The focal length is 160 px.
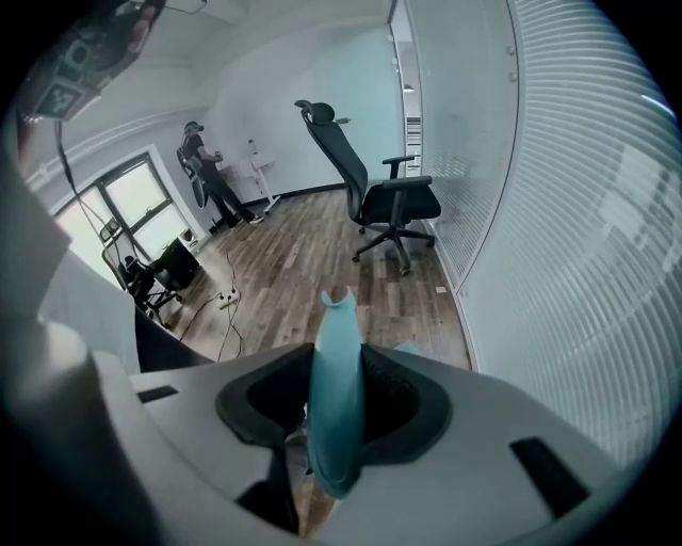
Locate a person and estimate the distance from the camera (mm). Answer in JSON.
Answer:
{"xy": [208, 171], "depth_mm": 1672}

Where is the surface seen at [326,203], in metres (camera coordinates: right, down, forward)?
(-0.197, -0.979, 2.313)

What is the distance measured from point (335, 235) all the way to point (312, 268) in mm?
489

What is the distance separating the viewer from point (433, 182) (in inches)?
45.33

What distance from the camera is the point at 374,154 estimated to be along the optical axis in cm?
210.0

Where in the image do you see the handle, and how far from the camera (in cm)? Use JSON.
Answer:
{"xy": [337, 395], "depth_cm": 7.1}

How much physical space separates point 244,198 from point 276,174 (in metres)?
0.97

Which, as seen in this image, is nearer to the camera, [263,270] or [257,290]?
[257,290]

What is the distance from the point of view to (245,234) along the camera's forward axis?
2138 millimetres

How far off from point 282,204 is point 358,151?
1.55 meters

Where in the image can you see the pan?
[407,348]

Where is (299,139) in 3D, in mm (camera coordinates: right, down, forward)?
(-619, -2012, 2064)

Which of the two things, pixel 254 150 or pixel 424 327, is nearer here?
pixel 424 327

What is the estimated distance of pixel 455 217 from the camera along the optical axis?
0.88 m

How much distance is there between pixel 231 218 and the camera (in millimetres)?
2422

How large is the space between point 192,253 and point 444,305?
3.38 m

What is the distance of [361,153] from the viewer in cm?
211.4

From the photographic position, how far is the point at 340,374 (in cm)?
7.9

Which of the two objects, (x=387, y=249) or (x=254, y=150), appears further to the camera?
(x=254, y=150)

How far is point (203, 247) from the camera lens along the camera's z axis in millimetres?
2206
